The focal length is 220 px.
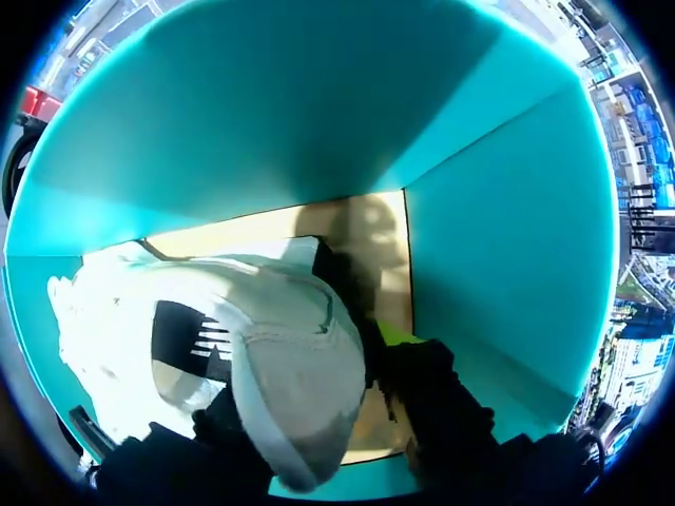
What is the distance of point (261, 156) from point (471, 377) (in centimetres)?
12.9

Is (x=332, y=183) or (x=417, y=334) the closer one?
(x=332, y=183)

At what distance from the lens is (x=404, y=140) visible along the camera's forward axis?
0.213 ft

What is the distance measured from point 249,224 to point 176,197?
2.63 inches

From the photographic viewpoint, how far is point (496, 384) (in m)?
0.062

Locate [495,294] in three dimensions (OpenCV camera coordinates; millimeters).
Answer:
(59, 19, 68)

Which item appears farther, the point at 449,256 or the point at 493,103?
the point at 449,256

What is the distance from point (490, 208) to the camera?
0.218ft

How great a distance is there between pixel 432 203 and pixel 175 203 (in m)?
0.129

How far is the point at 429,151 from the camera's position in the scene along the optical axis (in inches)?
2.99

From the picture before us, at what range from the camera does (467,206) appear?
0.264 ft

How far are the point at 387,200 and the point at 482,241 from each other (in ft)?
0.269

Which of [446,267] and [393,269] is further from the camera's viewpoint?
[393,269]

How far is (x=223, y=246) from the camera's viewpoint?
14.1 centimetres

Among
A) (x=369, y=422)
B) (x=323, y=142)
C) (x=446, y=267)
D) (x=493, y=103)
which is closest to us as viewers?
(x=493, y=103)

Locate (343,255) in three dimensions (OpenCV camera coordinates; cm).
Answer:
(0.2, 0.8, 14.8)

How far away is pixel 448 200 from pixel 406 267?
0.069m

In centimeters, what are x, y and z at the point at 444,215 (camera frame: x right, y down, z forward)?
(5.1, -1.4, 10.1)

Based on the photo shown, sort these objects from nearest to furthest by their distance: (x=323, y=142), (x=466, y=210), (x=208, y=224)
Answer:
(x=323, y=142)
(x=466, y=210)
(x=208, y=224)

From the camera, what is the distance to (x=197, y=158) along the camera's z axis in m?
0.051

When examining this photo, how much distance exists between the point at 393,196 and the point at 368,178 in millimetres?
47

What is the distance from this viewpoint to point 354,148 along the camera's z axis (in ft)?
0.220

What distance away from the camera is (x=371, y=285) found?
0.151 m
